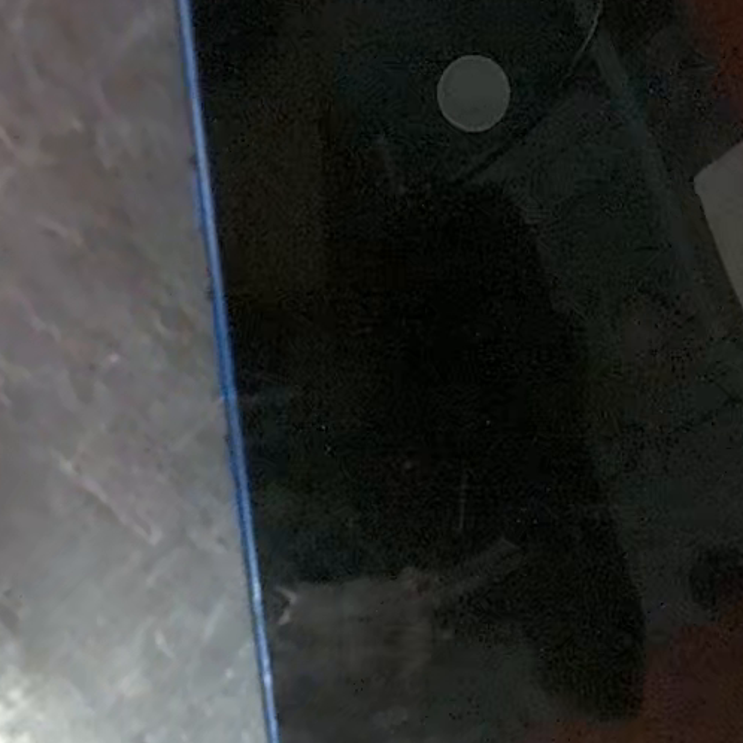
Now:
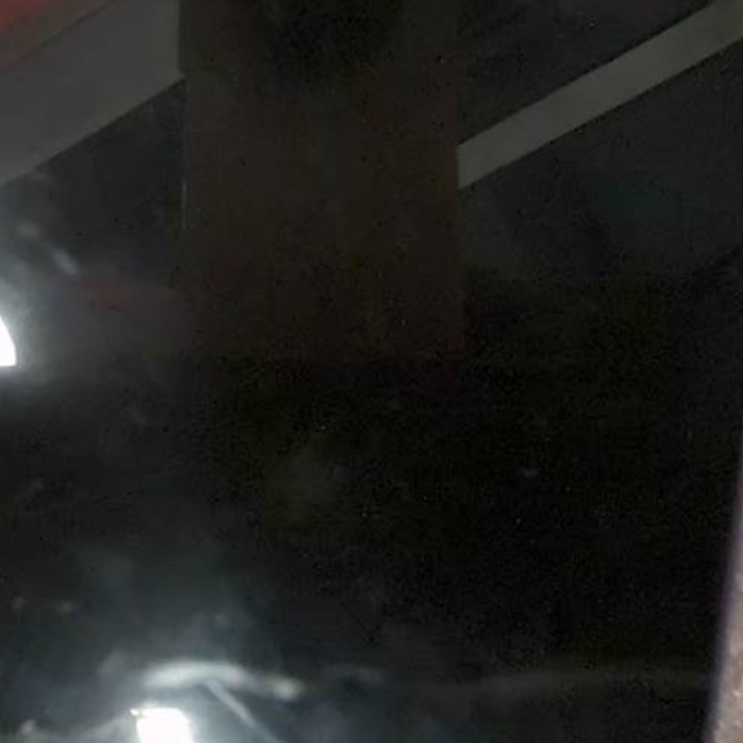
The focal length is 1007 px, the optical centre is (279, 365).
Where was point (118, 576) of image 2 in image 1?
moved
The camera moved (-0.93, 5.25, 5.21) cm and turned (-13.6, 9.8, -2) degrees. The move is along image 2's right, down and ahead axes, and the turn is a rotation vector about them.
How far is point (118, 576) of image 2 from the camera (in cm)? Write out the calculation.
In image 1: it moved, so can't triangulate
Depth by eye ≈ 7.8 cm
